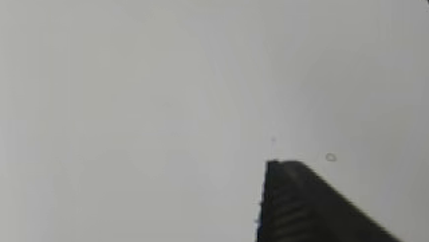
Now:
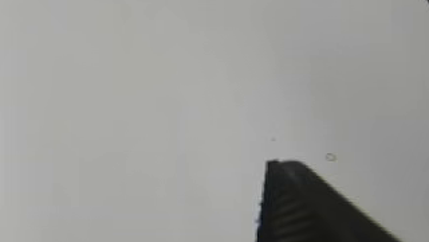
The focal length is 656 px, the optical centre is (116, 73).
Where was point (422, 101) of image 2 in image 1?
[423, 101]
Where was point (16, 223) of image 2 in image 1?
[17, 223]
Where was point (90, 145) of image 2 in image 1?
[91, 145]
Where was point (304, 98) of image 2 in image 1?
[305, 99]
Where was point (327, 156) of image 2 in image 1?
[328, 156]
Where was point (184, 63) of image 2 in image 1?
[185, 63]
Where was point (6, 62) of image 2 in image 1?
[6, 62]
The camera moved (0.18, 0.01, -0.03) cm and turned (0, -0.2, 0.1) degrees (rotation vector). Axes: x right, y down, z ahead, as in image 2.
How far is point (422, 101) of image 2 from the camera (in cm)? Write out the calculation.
In image 1: (423, 101)
Lens distortion: small
Without the rotation = (423, 101) rotated by (0, 0.2, -0.1) degrees = (426, 101)
Disparity in x = 426 − 422 = 4 px, too small to triangulate
Depth ≈ 42.6 cm
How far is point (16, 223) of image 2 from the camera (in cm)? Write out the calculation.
In image 1: (17, 223)
Lens distortion: small
Without the rotation = (17, 223) rotated by (0, 0.2, -0.1) degrees = (20, 223)
Disparity in x = 20 − 16 = 4 px, too small to triangulate
Depth ≈ 35.7 cm
